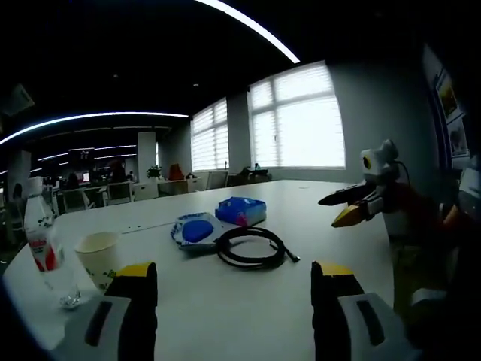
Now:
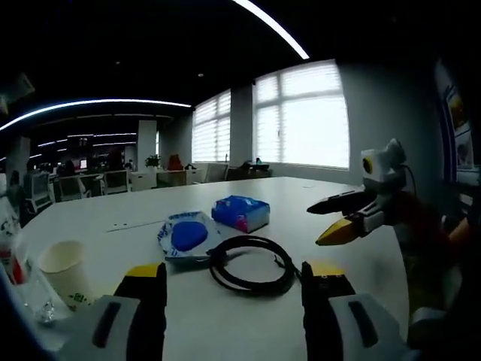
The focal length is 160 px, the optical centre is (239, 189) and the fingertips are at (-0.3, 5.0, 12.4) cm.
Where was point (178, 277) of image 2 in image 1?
[190, 262]
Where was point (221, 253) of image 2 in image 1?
[225, 241]
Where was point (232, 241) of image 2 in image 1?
[234, 231]
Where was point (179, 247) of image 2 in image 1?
[190, 239]
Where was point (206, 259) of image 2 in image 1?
[214, 245]
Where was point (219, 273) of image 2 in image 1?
[225, 255]
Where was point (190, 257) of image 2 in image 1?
[200, 245]
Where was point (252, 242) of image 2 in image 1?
[251, 232]
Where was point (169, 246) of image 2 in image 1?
[181, 239]
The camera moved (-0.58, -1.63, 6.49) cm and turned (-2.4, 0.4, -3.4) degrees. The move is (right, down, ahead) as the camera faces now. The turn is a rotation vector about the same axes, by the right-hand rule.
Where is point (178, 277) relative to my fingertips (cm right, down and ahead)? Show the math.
Same point in image 1: (190, 262)
Lens distortion: too large to triangulate
Estimated depth ≈ 19.9 cm
Right of the camera ≈ -9.1 cm
Down from the camera ≈ 13.2 cm
From the fingertips = (right, down, depth) - fingertips = (-9.1, 13.2, 19.9) - (-0.3, 5.0, 12.4) = (-8.8, 8.2, 7.5) cm
If I closed now, would that point be between the fingertips? no
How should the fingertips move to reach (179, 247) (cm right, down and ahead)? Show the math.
Same point in image 1: (190, 239)
Lens distortion: too large to triangulate
Estimated depth ≈ 25.0 cm
Right of the camera ≈ -10.5 cm
Down from the camera ≈ 10.0 cm
From the fingertips = (right, down, depth) - fingertips = (-10.5, 10.0, 25.0) - (-0.3, 5.0, 12.4) = (-10.2, 5.0, 12.6) cm
If I closed now, would that point be between the fingertips? no
